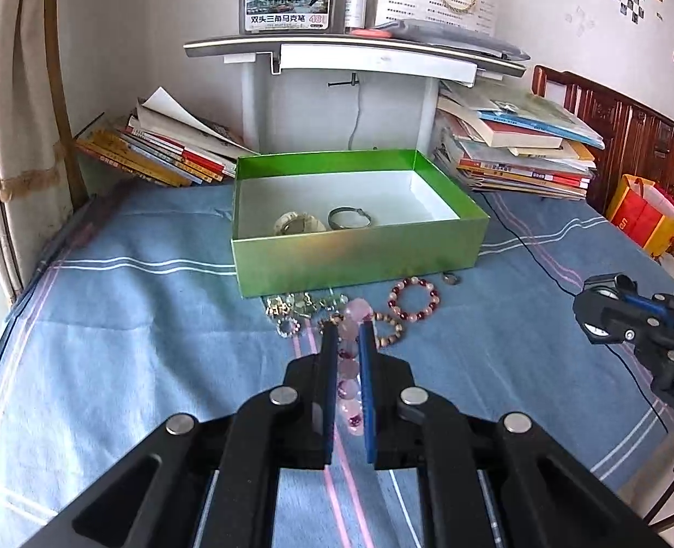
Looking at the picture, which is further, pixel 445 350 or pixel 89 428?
pixel 445 350

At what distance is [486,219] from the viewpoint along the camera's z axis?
1.124 feet

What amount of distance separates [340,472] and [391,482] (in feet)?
0.122

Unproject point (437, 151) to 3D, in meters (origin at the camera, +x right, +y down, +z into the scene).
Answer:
(0.212, -0.256, 0.653)

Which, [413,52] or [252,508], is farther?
[413,52]

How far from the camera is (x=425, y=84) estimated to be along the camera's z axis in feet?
1.821

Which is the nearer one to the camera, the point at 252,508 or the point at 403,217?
the point at 252,508

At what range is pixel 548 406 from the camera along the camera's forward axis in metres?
0.243

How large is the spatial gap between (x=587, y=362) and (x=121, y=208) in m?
0.669

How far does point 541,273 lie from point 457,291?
5.44 inches

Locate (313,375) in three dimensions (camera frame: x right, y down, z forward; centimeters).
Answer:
(-0.6, 2.8, 9.0)

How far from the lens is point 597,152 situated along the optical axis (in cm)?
76.0

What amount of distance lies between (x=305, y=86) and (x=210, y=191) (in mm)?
285

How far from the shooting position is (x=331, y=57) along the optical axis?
31.2 centimetres

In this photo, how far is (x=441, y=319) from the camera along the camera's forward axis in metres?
0.328

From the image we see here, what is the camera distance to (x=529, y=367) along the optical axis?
0.915 ft

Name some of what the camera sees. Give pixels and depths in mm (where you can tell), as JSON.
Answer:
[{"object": "metal ring bracelet", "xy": [350, 217]}, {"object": "blue bedspread", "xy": [127, 335], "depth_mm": 281}, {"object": "pale bangle", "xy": [298, 223]}, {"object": "pink bead bracelet", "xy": [348, 363]}]

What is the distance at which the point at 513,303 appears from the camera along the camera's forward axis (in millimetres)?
346
